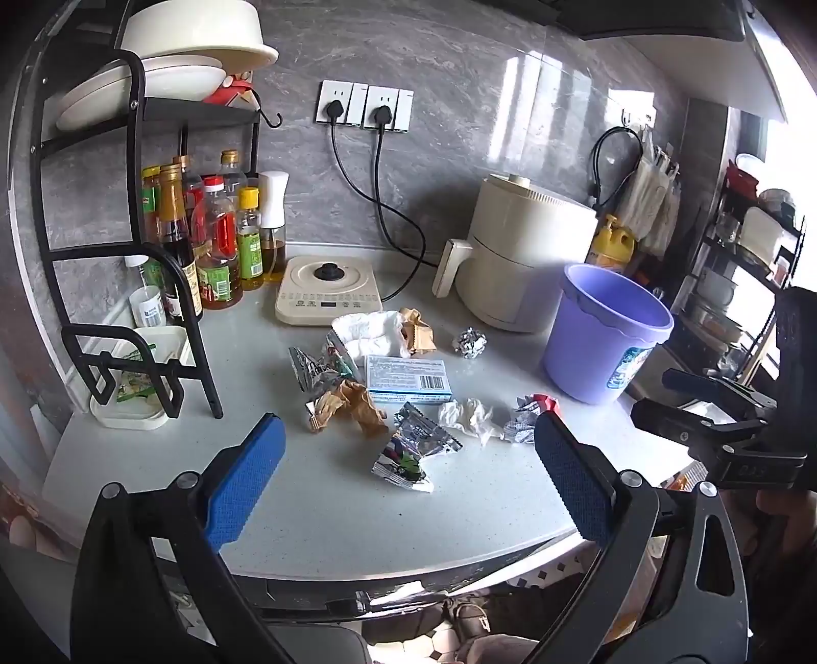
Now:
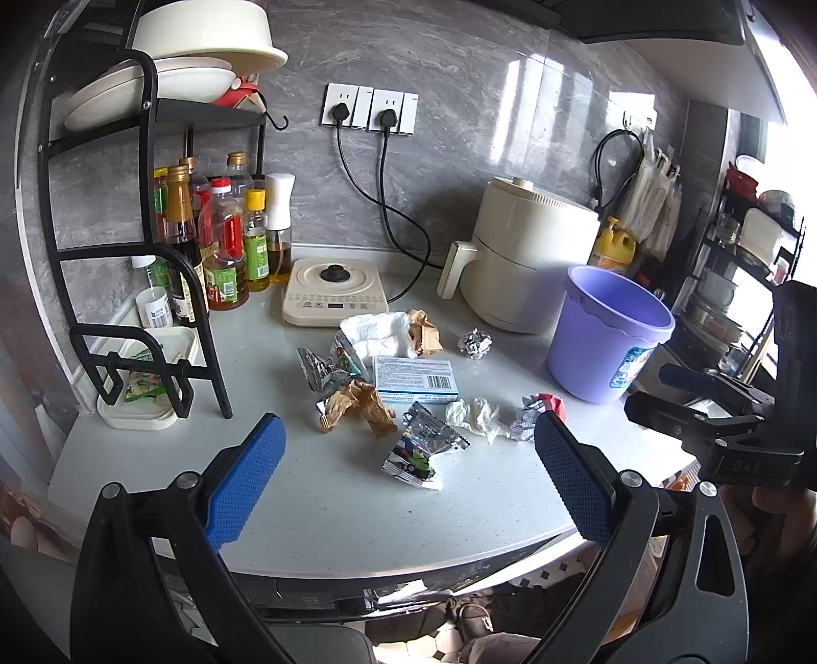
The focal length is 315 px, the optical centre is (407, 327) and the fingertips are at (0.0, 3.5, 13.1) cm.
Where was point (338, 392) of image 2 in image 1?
[329, 392]
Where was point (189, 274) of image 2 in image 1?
[177, 275]
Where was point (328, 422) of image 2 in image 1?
[318, 423]
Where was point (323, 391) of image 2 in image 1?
[314, 391]
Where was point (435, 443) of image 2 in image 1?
[426, 445]
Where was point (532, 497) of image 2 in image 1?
[527, 499]
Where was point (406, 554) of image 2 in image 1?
[396, 558]
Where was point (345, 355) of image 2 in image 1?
[336, 355]
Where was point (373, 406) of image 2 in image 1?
[363, 406]
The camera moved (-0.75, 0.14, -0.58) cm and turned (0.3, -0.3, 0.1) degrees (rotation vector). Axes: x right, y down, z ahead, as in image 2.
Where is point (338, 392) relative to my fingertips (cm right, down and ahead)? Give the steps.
Match in image 1: (329, 392)
Lens distortion: small
Corrected for the turn = (329, 392) rotated by (-0.3, 0.3, -0.1) degrees = (331, 394)
Parallax in x = 331 - 338 = -7 px, too small to triangulate
Depth by eye ≈ 32.9 cm
Right of the camera ≈ -7.5 cm
Down from the camera ≈ 6.9 cm
From the fingertips = (right, down, depth) - fingertips = (-7.5, 6.9, 32.9) - (0.0, 3.5, 13.1) = (-7.5, 3.4, 19.8) cm
Between the fingers? no
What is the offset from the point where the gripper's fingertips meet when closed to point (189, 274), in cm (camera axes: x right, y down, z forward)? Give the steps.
Match in image 1: (177, 275)
Lens distortion: too large to triangulate
Depth by eye ≈ 21.1 cm
Right of the camera ≈ -17.9 cm
Down from the camera ≈ -4.4 cm
From the fingertips = (right, down, depth) - fingertips = (-17.9, -4.4, 21.1) - (0.0, 3.5, 13.1) = (-17.9, -7.9, 8.0) cm
Between the fingers? no
